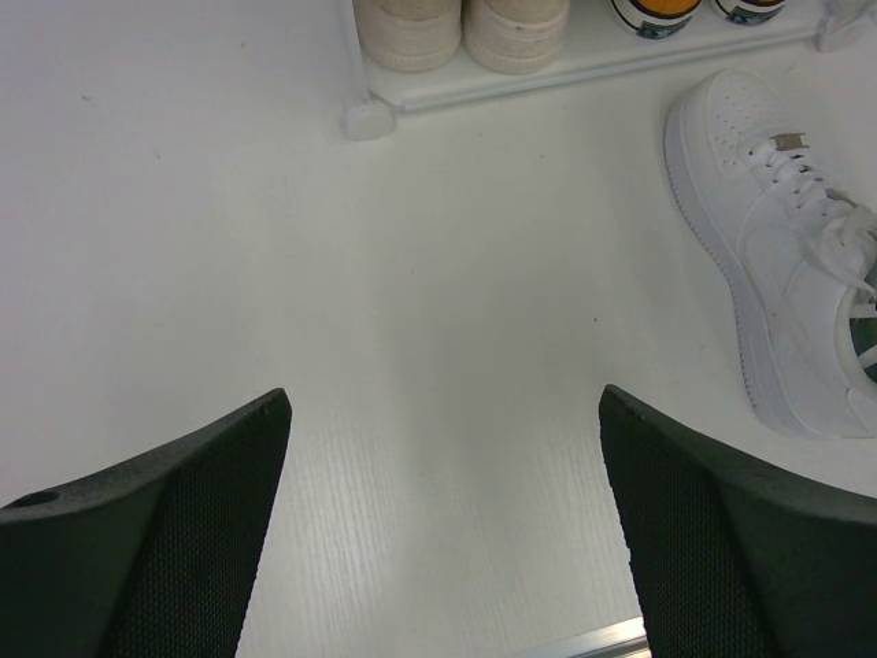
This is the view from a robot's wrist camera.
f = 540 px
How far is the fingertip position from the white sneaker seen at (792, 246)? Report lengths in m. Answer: approx 0.295 m
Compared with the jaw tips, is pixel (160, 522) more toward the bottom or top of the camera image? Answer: Pixel (160, 522) is closer to the bottom edge than the jaw tips.
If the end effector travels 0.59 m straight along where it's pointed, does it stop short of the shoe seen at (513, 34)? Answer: Nope.
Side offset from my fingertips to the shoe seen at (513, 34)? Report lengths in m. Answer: Just about 0.051 m to the right.
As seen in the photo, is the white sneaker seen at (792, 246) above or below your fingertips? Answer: The white sneaker seen at (792, 246) appears above the fingertips in the photo.
